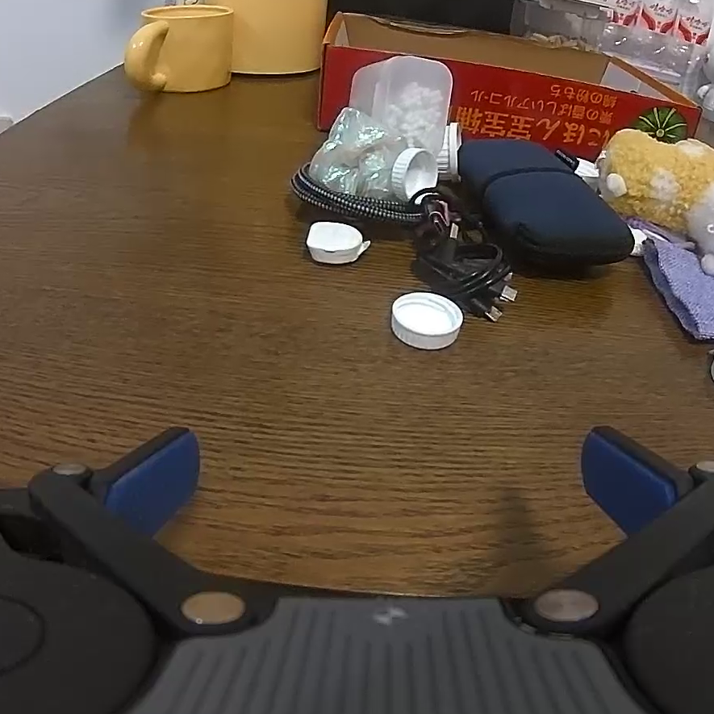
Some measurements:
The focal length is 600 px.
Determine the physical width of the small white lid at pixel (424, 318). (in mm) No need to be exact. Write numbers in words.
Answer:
thirty-one millimetres
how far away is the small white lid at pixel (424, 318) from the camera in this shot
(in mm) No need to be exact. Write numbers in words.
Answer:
two hundred fifty-five millimetres
